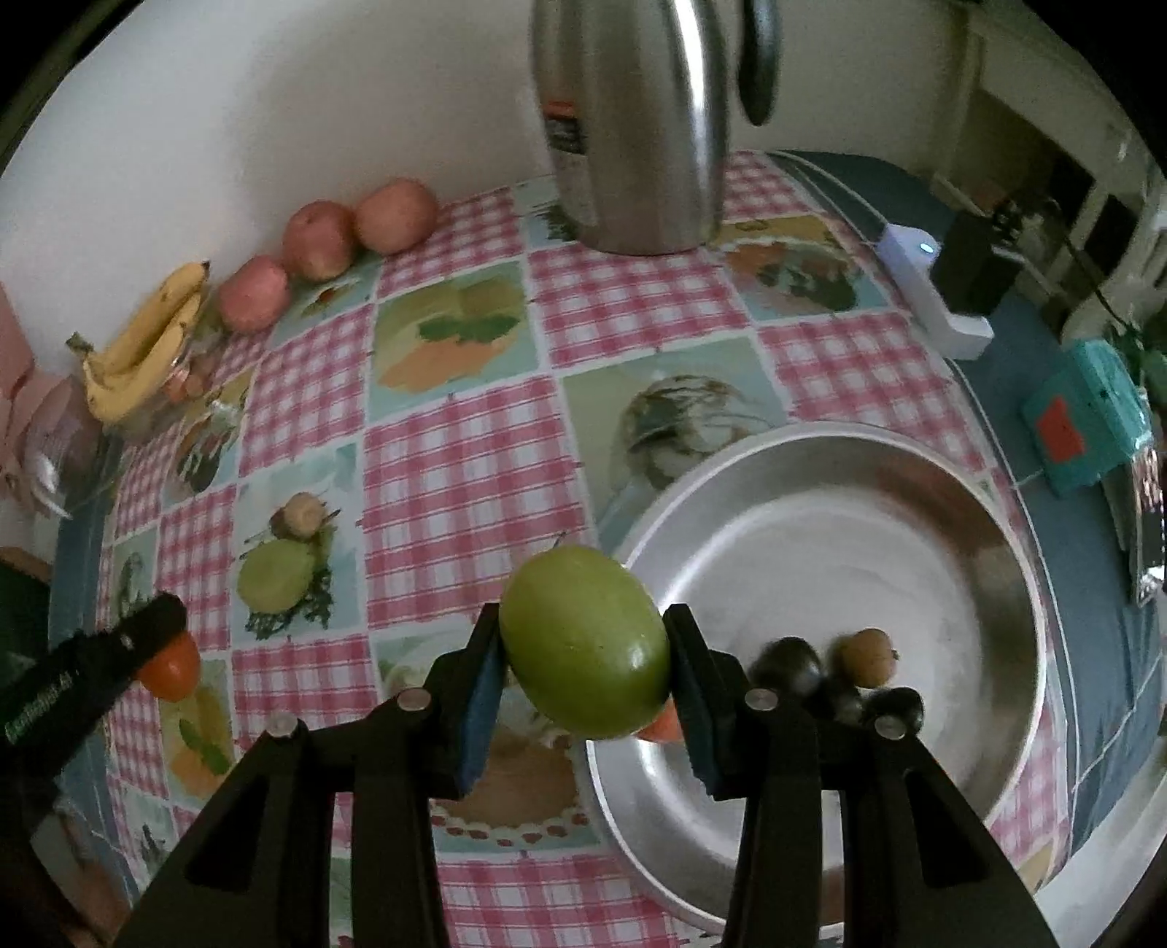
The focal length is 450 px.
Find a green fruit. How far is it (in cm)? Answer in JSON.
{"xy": [586, 642], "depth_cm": 9.0}
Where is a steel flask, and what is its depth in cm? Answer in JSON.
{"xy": [632, 125], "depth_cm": 18.8}
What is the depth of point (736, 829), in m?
0.148
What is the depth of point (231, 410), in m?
0.286
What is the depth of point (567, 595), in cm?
9.4
